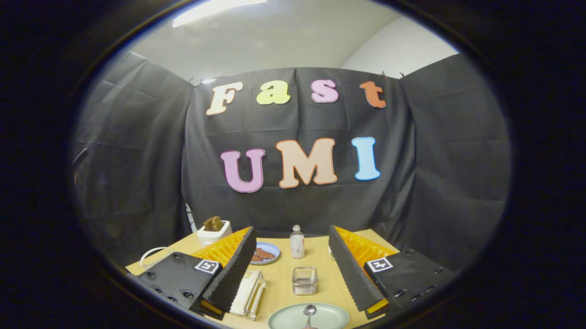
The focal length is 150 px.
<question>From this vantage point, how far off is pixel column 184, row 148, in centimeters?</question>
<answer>around 93.3 cm</answer>
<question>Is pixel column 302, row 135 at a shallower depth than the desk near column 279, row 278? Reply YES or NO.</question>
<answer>NO</answer>
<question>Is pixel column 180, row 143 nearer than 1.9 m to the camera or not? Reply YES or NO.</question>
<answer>YES</answer>
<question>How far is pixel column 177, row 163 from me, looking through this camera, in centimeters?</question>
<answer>around 89.4 cm</answer>
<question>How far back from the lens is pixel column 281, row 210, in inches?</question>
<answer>around 34.8 in</answer>
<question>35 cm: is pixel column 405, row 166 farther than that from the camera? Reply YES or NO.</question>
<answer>YES</answer>
